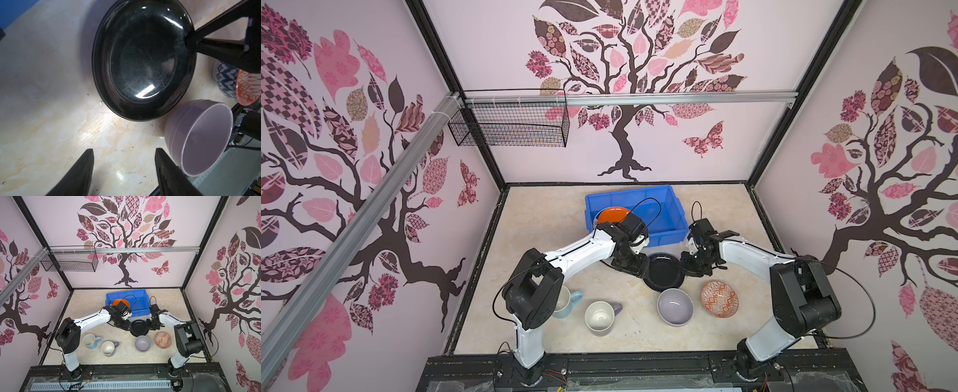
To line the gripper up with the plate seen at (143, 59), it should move 1.2in right and 2.3in up.
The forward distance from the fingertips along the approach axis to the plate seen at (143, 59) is 3.8in.
